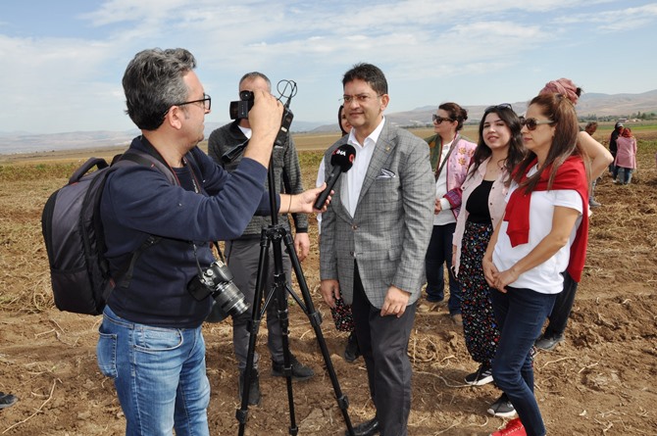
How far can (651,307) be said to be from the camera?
17.8ft

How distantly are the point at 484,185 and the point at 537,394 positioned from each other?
6.23ft

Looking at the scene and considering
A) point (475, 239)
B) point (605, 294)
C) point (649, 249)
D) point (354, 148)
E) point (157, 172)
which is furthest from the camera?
point (649, 249)

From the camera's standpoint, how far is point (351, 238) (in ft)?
10.7

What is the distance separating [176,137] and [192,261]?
596mm

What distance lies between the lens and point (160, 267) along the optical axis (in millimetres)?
2139

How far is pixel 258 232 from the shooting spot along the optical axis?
13.4 ft

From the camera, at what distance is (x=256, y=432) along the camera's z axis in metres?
3.76

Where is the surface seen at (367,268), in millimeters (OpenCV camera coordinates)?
(268, 352, 3189)

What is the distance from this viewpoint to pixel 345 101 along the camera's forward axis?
3199mm

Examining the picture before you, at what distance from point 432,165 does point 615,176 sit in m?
13.9

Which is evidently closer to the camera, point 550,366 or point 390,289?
point 390,289

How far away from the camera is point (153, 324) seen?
218 cm

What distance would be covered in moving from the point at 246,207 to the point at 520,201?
76.0 inches

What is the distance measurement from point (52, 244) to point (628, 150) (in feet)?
54.4

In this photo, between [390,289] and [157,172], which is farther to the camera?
[390,289]

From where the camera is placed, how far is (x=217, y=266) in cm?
227

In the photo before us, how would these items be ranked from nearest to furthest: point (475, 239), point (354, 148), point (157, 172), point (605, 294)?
1. point (157, 172)
2. point (354, 148)
3. point (475, 239)
4. point (605, 294)

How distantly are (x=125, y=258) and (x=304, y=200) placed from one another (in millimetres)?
1205

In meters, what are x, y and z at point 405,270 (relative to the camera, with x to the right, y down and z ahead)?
(0.51, 0.35, 3.03)

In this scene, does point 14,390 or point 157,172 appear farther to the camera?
point 14,390

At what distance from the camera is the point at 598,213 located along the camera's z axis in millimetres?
10969

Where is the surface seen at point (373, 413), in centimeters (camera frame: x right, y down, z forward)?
(38, 167, 394)
